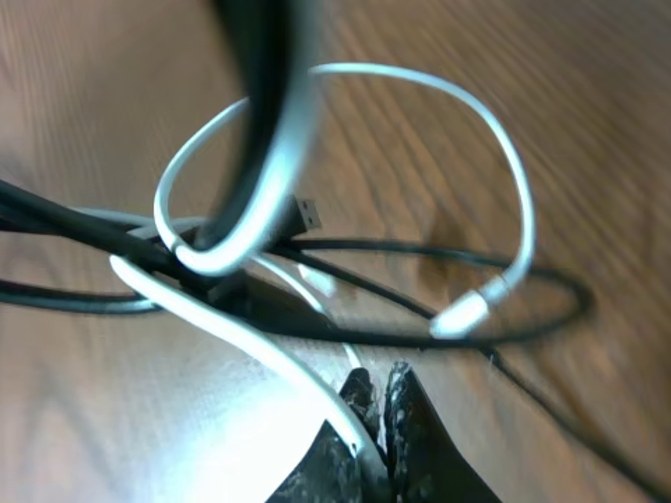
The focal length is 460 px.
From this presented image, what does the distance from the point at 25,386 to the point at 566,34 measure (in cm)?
37.7

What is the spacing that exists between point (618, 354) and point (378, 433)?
0.493 ft

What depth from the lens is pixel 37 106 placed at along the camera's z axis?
15.30 inches

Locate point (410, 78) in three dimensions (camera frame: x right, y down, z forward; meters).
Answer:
(0.042, -0.096, 0.250)

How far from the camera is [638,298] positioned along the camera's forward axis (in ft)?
0.57

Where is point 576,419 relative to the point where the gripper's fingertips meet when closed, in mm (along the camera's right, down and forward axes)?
(88, 32, 77)

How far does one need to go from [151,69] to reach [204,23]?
2.05 inches

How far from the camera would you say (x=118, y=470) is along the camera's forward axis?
254 mm

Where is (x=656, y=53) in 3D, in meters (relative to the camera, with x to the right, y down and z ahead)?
(0.151, -0.093, 0.199)

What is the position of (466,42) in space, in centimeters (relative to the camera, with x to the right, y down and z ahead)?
(7.2, -11.5, 24.2)

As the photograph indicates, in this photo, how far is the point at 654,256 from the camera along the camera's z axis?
0.18m

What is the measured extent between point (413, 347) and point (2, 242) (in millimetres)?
322

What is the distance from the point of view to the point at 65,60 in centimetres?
39.3

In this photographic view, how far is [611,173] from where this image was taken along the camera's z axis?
0.19 m

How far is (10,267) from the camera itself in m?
0.34

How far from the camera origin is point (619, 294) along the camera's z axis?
178mm

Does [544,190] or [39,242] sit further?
[39,242]

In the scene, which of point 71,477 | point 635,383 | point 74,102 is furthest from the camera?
point 74,102

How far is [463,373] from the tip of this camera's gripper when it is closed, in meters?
0.11

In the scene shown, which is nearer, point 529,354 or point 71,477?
point 529,354

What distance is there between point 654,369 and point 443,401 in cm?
8.4

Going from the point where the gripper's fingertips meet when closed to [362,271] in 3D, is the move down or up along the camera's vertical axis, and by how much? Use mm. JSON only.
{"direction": "up", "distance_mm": 24}

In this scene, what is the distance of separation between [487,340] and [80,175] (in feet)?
1.00

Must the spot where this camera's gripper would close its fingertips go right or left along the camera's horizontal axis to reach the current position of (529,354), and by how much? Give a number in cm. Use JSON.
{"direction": "right", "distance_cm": 7.5}

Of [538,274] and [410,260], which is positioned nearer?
[538,274]

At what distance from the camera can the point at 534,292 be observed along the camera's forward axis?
0.19m

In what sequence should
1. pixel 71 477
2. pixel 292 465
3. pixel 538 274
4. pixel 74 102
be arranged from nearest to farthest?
pixel 538 274 → pixel 292 465 → pixel 71 477 → pixel 74 102
